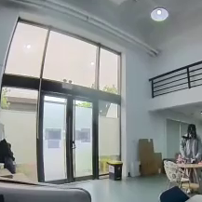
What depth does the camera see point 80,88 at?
4.19 m from the camera.
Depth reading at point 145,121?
Roughly 4.78 m.
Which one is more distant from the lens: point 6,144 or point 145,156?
That's point 145,156.
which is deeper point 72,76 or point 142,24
I'd go with point 142,24.
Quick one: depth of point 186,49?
Roughly 4.29 m.
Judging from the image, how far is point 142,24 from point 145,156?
Just about 4.67 m.
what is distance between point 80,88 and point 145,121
About 2.47 m.
